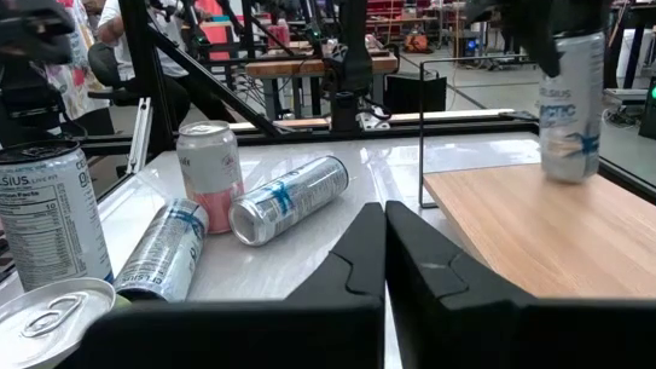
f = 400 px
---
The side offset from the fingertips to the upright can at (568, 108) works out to 0.22 m right.
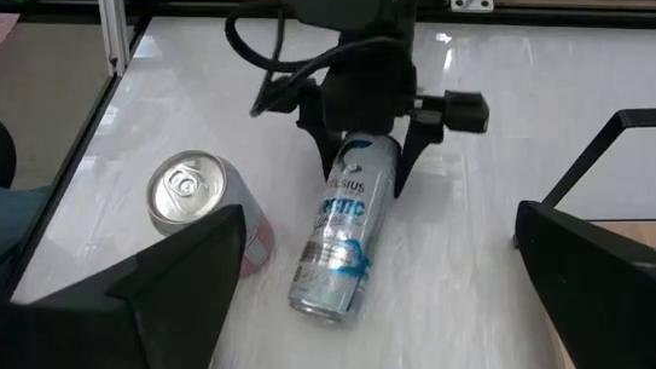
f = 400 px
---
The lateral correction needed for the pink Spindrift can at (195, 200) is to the left.
